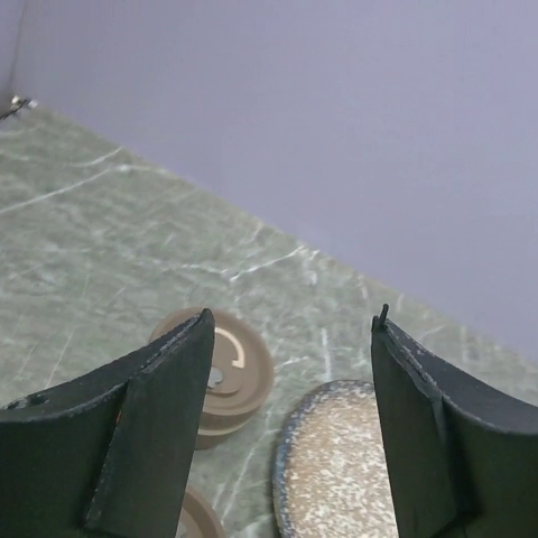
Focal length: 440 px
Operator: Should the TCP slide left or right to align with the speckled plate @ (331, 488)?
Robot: Right.
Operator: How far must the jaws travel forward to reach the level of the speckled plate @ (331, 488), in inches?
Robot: About 1.1 inches.
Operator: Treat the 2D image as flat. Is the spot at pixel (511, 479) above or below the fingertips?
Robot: Below.
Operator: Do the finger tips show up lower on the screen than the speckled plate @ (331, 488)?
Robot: No.
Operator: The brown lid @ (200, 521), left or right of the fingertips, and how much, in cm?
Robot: Left by 6.9 centimetres.
